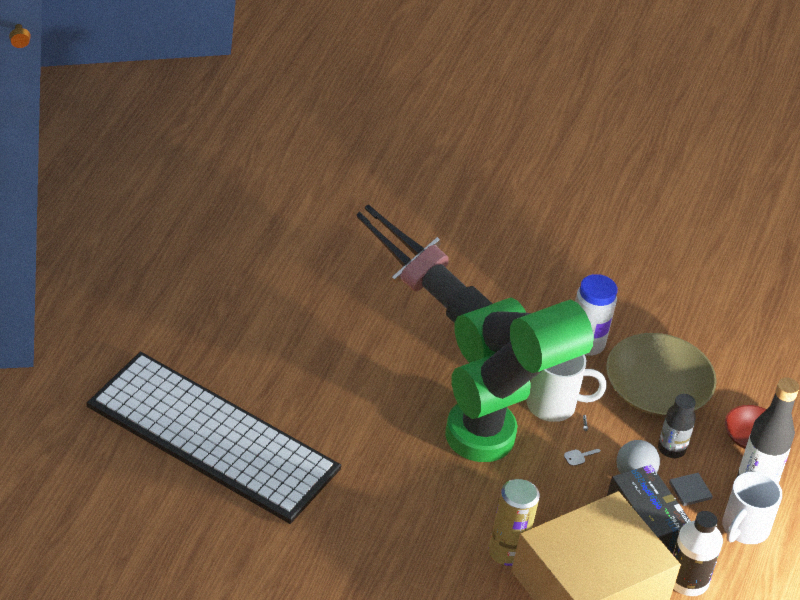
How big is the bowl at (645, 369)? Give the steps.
Actual size ~ 16.6 cm
Edge pixels: (608, 357), (713, 392)
Size in pixels = sqrt((713 - 608)**2 + (392 - 357)**2) = 111 px
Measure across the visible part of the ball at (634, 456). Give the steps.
Actual size ~ 5.9 cm
Edge pixels: (617, 457), (658, 455)
Size in pixels = sqrt((658 - 617)**2 + (457 - 455)**2) = 41 px
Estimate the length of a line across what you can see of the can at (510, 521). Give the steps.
Actual size ~ 5.1 cm
Edge pixels: (495, 518), (531, 526)
Size in pixels = sqrt((531 - 495)**2 + (526 - 518)**2) = 37 px
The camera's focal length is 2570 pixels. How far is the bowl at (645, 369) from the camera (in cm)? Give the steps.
Depth = focal length * actual size / size in pixels = 2570 * 16.6 / 111 = 384.3 cm
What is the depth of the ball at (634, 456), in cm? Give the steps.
Depth = focal length * actual size / size in pixels = 2570 * 5.9 / 41 = 369.8 cm
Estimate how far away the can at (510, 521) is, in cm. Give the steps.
Depth = focal length * actual size / size in pixels = 2570 * 5.1 / 37 = 354.2 cm
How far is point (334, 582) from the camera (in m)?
3.557
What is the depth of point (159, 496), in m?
3.629
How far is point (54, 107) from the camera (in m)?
4.176
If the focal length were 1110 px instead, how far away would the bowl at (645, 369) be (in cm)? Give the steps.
Depth = focal length * actual size / size in pixels = 1110 * 16.6 / 111 = 166.0 cm
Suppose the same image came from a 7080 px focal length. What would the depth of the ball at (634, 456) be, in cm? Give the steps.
Depth = focal length * actual size / size in pixels = 7080 * 5.9 / 41 = 1018.8 cm
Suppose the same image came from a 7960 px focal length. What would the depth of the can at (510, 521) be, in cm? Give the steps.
Depth = focal length * actual size / size in pixels = 7960 * 5.1 / 37 = 1097.2 cm
